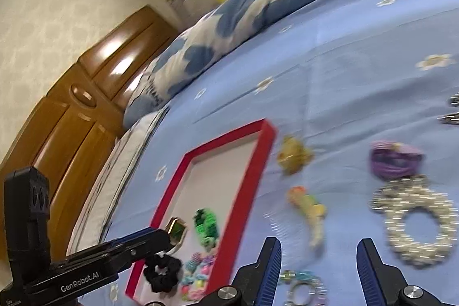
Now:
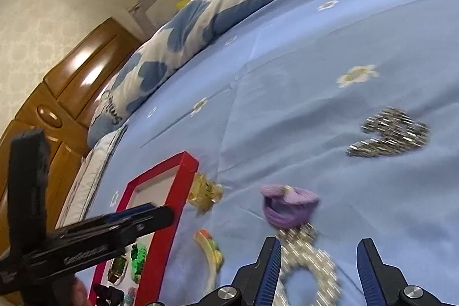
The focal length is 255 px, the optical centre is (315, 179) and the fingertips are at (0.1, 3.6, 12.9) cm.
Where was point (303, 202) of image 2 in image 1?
[413, 156]
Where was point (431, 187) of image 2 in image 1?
out of view
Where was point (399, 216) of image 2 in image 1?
out of view
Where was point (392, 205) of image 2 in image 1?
out of view
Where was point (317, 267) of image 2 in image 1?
[437, 205]
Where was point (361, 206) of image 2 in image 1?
out of view
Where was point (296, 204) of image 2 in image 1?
[408, 156]
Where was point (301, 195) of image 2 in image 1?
[410, 150]
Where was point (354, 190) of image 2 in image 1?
[453, 148]
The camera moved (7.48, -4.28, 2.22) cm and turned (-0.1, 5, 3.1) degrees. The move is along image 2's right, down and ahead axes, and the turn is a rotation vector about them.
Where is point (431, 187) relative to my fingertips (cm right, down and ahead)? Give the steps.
Same point in image 1: out of view, so can't triangulate
Estimated depth ≈ 16.1 cm
Right of the camera ≈ 8.0 cm
Down from the camera ≈ 0.6 cm
From the fingertips = (right, down, depth) − fingertips = (8.0, 0.6, 16.1) − (0.1, 3.6, 12.9) = (7.9, -3.0, 3.2) cm
Is that point where the fingertips would close? no
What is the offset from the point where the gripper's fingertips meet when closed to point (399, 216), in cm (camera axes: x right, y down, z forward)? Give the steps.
Same point in image 1: out of view, so can't triangulate
Estimated depth ≈ 16.2 cm
Right of the camera ≈ 5.6 cm
Down from the camera ≈ 2.5 cm
From the fingertips = (right, down, depth) − fingertips = (5.6, 2.5, 16.2) − (0.1, 3.6, 12.9) = (5.5, -1.1, 3.3) cm
Is that point where the fingertips would close? no
